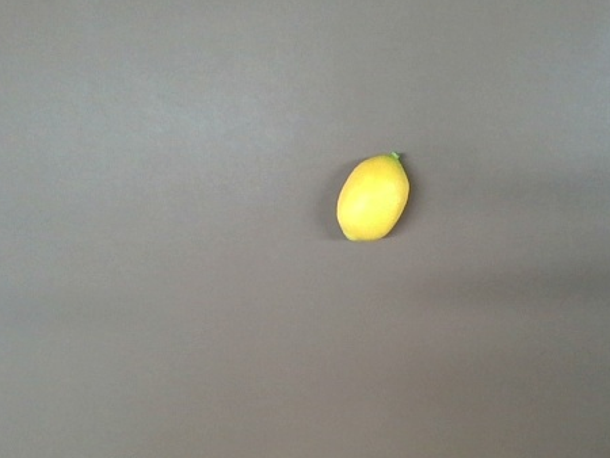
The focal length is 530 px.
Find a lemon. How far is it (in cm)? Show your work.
Location: (373, 197)
Edges: (372, 157), (372, 239)
Size in the image = 239 - 157 = 82 px
Real size: about 7.7 cm
Depth = focal length * real size / size in the image = 530 * 7.7 / 82 = 49.8 cm
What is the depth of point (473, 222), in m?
0.544
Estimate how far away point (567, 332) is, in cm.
56.4
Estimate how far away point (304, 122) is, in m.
0.534
